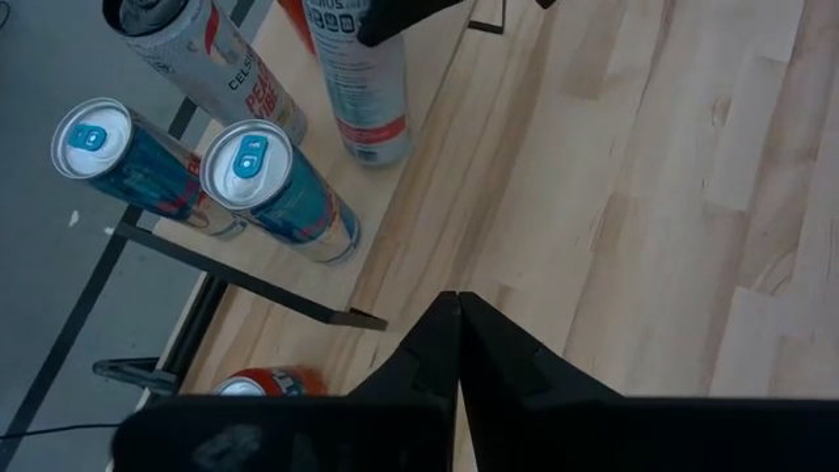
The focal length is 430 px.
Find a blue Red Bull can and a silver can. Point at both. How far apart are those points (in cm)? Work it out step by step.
Blue Red Bull can: at (260, 178), depth ≈ 21.9 cm
Silver can: at (181, 34), depth ≈ 23.5 cm
Difference in the image plane ≈ 9.7 cm
Depth difference = 23.5 − 21.9 = 1.6 cm
Total distance = √(difference in the image plane² + depth difference²) = √(9.7² + 1.6²) = 9.8 cm
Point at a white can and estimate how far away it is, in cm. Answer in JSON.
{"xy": [362, 70], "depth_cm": 24.9}
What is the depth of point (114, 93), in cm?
171.9
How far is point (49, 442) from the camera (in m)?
1.375
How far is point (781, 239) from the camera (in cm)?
43.0
